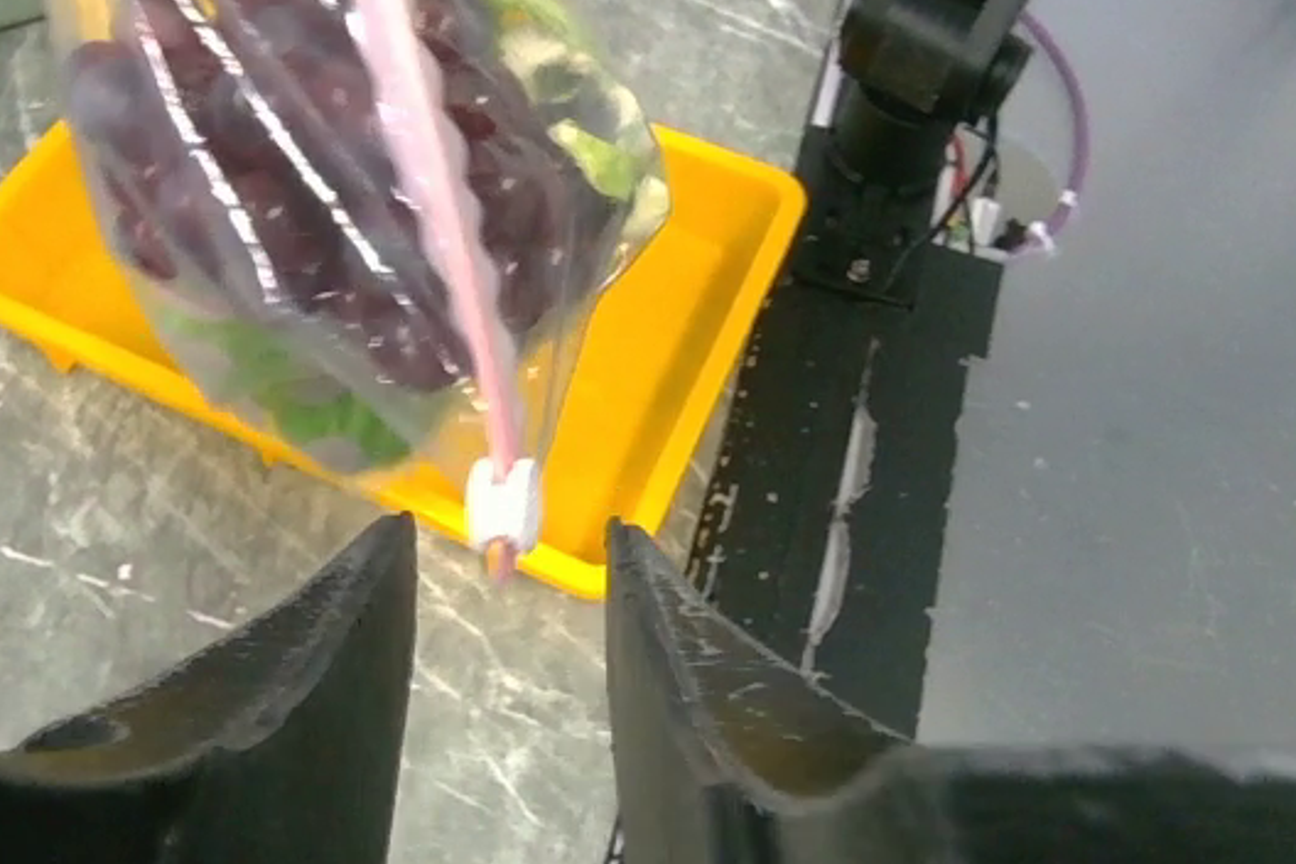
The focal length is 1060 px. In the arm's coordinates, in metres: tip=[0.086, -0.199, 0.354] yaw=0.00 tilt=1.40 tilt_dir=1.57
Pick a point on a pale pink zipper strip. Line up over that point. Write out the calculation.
Pale pink zipper strip: at (408, 143)
Where the gripper would land: (511, 543)
Gap right in the image ≈ -0.016 m
Gap up in the image ≈ 0.055 m
Image right, in the arm's axes = (cos(yaw), sin(yaw)) = (cos(0.00), sin(0.00)) = (1.000, 0.000)
Image up, in the arm's axes = (-sin(yaw), cos(yaw)) = (0.000, 1.000)
Move = gap right × image right + gap up × image up = -0.016 × (1.000, 0.000) + 0.055 × (0.000, 1.000) = (-0.016, 0.055) m
Goal = tip + move = (0.086, -0.199) + (-0.016, 0.055) = (0.070, -0.144) m
Distance to move = √((-0.016)² + 0.055²) = 0.057 m
Lined up before moving (within 0.02 m)? 0.057 ≥ 0.02, so no
